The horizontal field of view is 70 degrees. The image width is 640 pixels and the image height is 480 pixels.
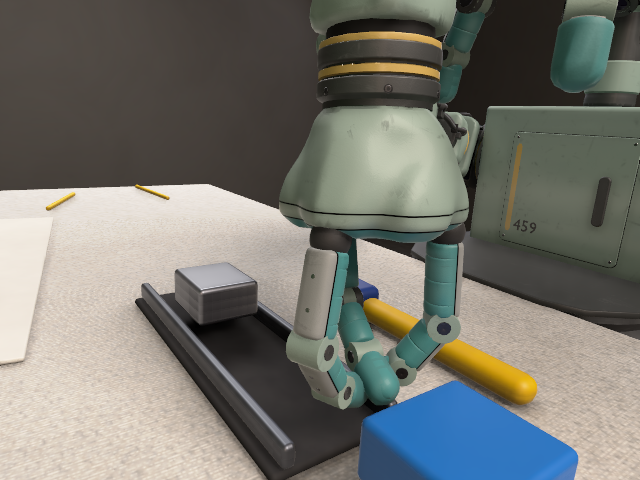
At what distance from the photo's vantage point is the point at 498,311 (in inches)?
17.98

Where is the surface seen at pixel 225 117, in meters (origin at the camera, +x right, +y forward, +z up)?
(-0.605, 2.929, 0.784)

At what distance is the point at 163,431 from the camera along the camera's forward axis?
0.844ft

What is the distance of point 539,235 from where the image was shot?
639mm

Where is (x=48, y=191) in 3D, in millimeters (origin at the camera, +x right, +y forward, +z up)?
(-573, 967, 102)

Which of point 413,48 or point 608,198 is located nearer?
point 413,48

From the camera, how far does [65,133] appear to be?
2443mm

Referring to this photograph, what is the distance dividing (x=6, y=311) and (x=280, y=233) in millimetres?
397

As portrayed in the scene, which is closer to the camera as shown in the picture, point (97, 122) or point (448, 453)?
point (448, 453)

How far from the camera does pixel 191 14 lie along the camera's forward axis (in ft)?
8.747

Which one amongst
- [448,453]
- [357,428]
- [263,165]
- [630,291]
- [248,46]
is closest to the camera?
[448,453]

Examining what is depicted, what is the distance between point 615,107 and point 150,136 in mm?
2575

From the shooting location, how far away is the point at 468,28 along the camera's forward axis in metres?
0.283

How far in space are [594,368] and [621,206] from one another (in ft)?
0.933

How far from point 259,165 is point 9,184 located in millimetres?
1441

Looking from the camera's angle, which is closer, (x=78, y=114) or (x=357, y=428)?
(x=357, y=428)

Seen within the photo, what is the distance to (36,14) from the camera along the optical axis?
88.71 inches

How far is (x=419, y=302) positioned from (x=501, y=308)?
0.083 meters

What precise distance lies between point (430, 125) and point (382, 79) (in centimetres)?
3.0

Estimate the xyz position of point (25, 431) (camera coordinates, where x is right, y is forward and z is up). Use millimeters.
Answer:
(-162, 251, -105)

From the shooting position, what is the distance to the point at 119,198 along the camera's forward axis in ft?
3.063

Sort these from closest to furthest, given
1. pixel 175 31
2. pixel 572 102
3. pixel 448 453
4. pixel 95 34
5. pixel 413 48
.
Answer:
pixel 448 453 → pixel 413 48 → pixel 95 34 → pixel 175 31 → pixel 572 102

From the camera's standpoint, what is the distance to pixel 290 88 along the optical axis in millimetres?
3147
